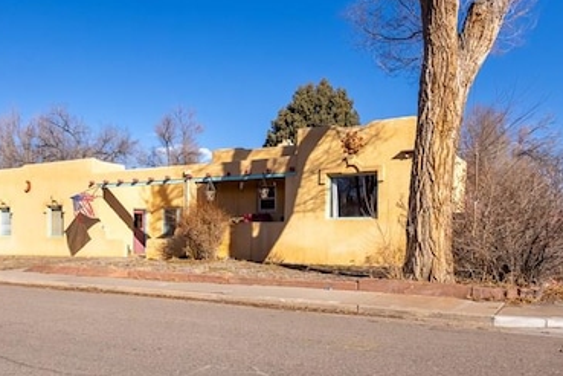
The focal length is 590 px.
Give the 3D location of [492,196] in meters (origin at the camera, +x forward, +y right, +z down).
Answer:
(13.98, 4.78, 0.22)

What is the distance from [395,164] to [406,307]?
27.0 ft

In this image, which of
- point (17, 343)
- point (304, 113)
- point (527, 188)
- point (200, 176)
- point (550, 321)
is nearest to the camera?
point (17, 343)

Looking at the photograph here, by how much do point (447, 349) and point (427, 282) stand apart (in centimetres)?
530

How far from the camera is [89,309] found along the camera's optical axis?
34.4ft

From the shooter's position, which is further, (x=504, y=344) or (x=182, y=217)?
(x=182, y=217)

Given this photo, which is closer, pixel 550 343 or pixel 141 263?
pixel 550 343

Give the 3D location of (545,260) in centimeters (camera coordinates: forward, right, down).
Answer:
(1295, 554, 156)

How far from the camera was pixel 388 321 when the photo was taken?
9.54 meters

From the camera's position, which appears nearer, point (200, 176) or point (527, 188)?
point (527, 188)

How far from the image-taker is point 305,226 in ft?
62.8

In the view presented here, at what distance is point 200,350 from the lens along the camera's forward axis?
696cm

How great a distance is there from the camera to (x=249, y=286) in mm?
13570

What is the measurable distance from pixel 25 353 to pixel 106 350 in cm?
95

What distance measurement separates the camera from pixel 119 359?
6399 mm

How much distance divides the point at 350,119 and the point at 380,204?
2907cm

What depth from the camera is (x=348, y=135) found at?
61.1 feet

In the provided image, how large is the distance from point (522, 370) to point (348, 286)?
6810 mm

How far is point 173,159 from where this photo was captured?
173 feet

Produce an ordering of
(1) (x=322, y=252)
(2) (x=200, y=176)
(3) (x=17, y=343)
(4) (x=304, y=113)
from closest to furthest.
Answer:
(3) (x=17, y=343) < (1) (x=322, y=252) < (2) (x=200, y=176) < (4) (x=304, y=113)

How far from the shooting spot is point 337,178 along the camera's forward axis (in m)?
19.1

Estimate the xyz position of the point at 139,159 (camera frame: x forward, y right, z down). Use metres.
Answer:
(53.22, -13.11, -2.60)

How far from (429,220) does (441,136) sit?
1806 millimetres
